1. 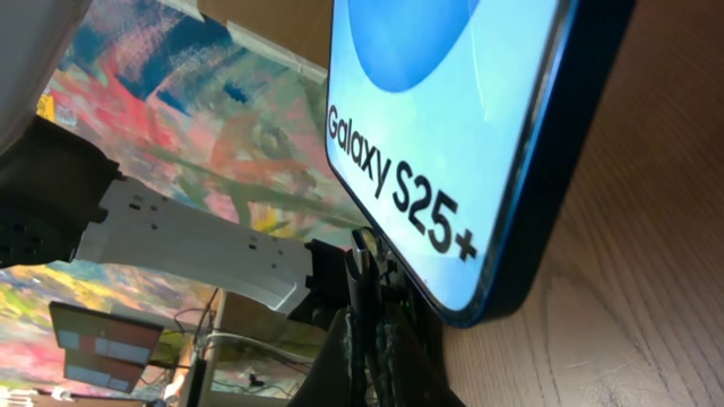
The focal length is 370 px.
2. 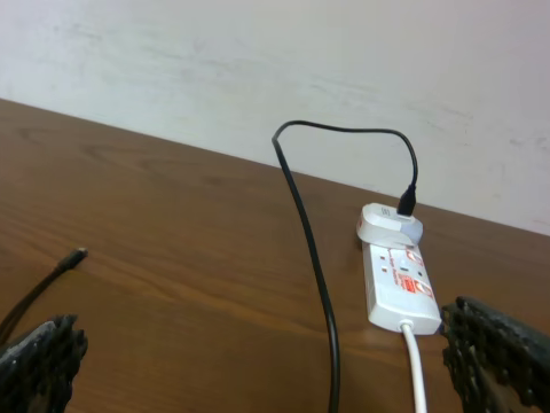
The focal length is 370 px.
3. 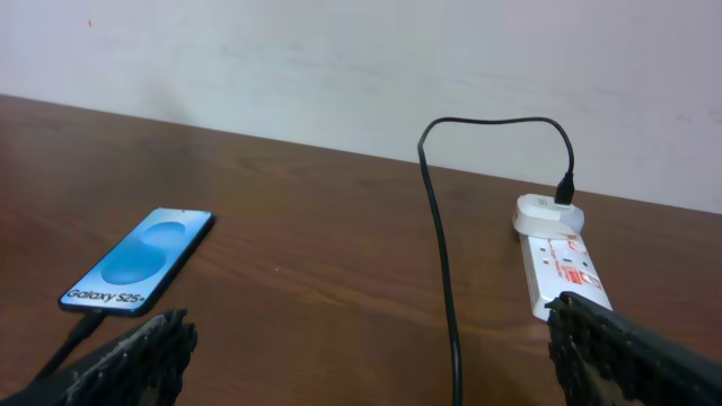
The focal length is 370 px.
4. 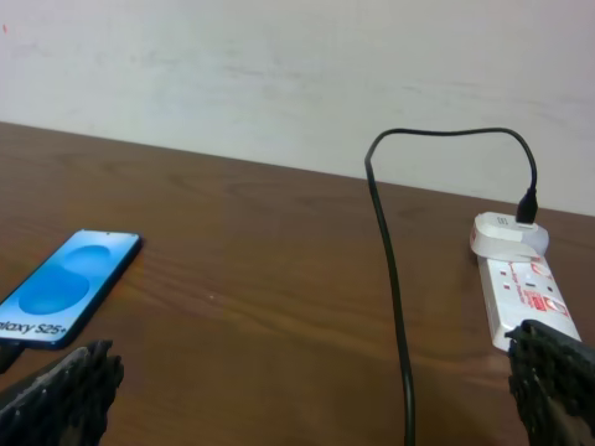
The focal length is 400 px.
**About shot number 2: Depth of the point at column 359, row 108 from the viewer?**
Approx. 57.1 centimetres

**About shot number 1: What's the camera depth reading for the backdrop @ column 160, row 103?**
Approx. 88.1 centimetres

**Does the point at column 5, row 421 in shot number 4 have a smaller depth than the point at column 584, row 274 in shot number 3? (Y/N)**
Y

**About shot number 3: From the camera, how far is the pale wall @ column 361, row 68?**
Approx. 57.1 centimetres

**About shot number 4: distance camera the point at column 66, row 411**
Approx. 7.8 centimetres

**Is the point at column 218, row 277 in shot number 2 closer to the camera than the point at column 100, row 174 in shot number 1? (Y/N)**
N

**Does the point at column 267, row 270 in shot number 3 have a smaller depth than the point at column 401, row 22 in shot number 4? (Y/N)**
Y

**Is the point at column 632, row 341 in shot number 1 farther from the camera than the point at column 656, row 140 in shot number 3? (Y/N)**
N

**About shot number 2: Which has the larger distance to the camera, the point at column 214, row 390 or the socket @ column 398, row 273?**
The socket @ column 398, row 273

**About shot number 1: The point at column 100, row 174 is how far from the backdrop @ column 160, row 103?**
Approx. 67.9 centimetres

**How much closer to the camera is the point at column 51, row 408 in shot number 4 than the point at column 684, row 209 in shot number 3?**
46.4 centimetres

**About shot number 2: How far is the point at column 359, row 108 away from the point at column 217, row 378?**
Approx. 44.1 centimetres

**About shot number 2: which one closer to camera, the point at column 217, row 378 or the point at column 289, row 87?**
The point at column 217, row 378

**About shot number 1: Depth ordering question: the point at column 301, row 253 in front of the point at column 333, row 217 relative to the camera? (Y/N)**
Y

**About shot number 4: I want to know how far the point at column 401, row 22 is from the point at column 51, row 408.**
Approx. 55.6 centimetres

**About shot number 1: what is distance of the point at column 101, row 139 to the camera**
Approx. 95.8 centimetres

